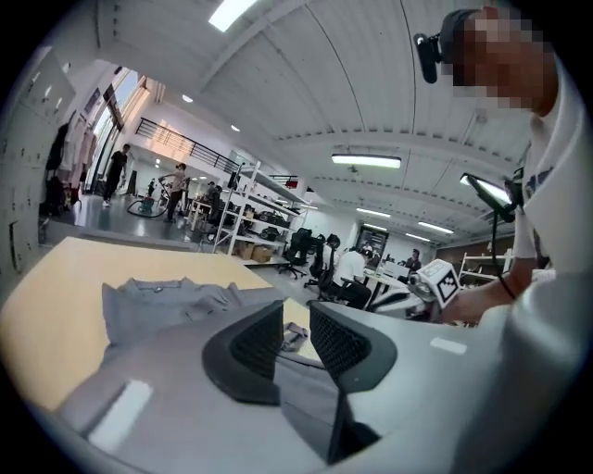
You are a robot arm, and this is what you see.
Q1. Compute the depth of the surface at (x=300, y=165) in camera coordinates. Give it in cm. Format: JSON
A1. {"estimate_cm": 375}

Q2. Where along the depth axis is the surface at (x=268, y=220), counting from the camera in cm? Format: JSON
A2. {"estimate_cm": 300}

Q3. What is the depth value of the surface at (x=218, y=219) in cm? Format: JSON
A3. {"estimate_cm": 286}

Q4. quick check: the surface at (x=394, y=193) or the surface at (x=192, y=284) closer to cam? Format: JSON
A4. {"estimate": "surface at (x=192, y=284)"}

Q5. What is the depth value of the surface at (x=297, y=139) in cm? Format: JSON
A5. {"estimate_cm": 251}

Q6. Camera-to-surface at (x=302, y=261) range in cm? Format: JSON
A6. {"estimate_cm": 313}

